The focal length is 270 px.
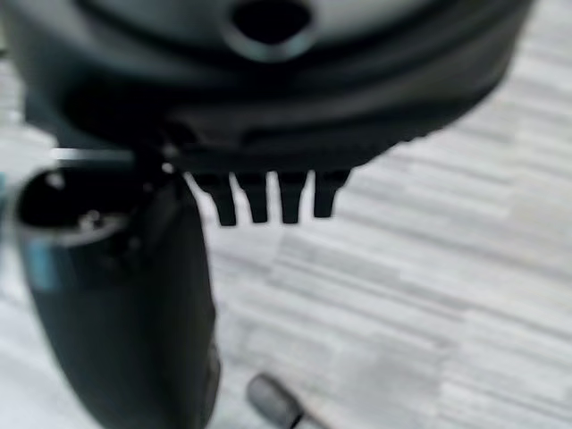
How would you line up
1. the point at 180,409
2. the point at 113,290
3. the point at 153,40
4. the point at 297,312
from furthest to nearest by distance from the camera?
the point at 297,312 > the point at 180,409 > the point at 113,290 > the point at 153,40

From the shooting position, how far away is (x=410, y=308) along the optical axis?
56.7cm

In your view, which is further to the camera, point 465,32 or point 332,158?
point 332,158

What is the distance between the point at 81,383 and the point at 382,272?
0.59 metres

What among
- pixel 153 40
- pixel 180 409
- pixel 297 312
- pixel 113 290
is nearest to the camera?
pixel 153 40

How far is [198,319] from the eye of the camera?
84 mm

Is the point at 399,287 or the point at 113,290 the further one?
the point at 399,287

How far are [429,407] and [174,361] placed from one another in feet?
2.00

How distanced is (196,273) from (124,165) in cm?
3.5

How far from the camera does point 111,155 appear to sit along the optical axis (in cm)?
6.3

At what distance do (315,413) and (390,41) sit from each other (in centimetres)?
61.5

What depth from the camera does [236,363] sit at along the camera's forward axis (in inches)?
21.73

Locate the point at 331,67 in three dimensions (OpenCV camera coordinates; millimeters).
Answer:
(8, -26, 45)

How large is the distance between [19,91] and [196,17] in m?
1.25

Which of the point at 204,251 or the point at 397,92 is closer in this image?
the point at 397,92

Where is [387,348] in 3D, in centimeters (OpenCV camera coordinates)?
(20.6, 25.1, 54.6)

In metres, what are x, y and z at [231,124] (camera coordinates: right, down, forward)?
(-0.011, -0.020, 0.055)

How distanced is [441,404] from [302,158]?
0.64m

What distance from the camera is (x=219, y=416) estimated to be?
0.52 meters

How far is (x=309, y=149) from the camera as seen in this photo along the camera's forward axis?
0.07 metres

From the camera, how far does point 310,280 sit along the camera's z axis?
59.9 centimetres

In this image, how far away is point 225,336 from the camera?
57.0 cm

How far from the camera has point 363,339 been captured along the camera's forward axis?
1.817ft
